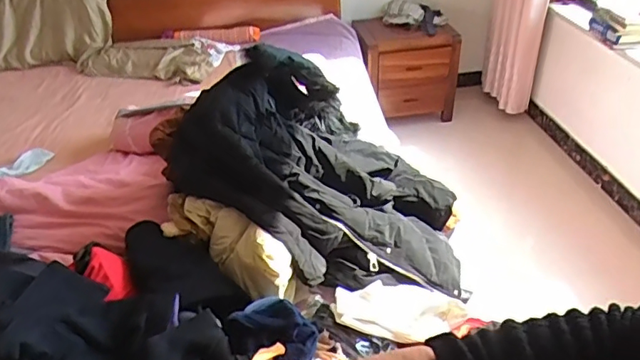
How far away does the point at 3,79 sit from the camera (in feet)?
6.53

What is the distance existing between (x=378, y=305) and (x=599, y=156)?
80.51 inches

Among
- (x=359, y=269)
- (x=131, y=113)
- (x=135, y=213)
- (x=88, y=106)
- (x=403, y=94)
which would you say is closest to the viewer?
(x=359, y=269)

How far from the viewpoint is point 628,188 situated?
2.44 m

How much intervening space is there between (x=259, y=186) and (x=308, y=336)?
1.006 feet

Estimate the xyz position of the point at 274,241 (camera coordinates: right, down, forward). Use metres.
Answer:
(-0.089, 0.121, 1.037)

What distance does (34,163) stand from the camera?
5.531 ft

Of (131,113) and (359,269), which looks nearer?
(359,269)

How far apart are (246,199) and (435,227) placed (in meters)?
0.55

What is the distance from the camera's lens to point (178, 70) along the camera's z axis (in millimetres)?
2013

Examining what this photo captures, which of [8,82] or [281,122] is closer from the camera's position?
[281,122]

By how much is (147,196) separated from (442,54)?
5.673 feet

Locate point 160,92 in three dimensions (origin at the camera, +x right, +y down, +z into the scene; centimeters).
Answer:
(-59.6, -32.9, 198.4)

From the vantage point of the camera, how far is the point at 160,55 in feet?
6.91

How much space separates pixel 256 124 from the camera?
1133 millimetres

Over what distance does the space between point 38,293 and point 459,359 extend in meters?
0.73

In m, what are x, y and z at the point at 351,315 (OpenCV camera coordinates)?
(0.062, 0.266, 1.040)

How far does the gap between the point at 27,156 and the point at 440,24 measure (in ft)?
5.60

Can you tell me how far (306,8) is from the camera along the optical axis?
2.29 m

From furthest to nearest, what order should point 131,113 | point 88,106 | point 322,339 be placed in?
point 88,106 → point 131,113 → point 322,339

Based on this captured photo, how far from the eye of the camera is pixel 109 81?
2037 mm

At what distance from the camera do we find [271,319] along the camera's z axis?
0.99 m

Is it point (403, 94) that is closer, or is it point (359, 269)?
point (359, 269)
